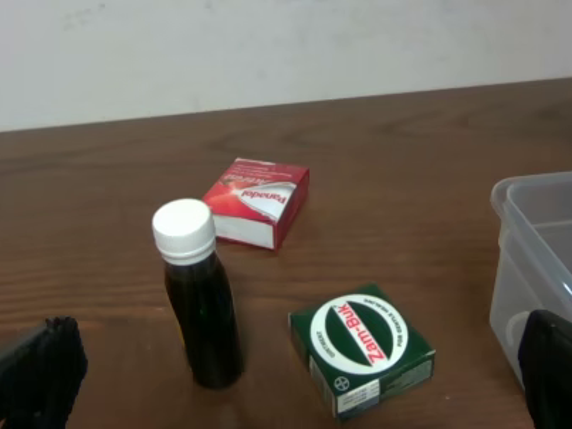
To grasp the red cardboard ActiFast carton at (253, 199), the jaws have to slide left.
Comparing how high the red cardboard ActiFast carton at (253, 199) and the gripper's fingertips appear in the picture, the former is higher.
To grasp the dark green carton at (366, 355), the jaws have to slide right.
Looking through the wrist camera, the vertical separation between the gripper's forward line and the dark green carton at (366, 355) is 0.127 m down.
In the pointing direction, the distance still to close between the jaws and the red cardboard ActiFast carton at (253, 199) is 0.254 m.
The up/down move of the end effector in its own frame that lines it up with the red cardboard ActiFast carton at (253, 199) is 0.110 m down.
